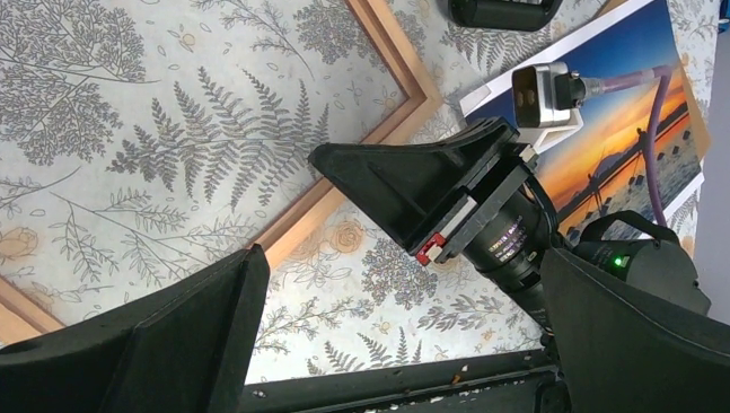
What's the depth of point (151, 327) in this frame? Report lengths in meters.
About 0.088 m.

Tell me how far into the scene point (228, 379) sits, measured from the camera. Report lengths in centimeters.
About 12.2 cm.

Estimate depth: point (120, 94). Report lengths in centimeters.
About 31.8 cm.

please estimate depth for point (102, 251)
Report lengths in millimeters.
About 322 mm.

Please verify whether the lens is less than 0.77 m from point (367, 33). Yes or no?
Yes.

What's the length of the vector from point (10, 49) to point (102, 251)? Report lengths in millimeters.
About 127 mm.

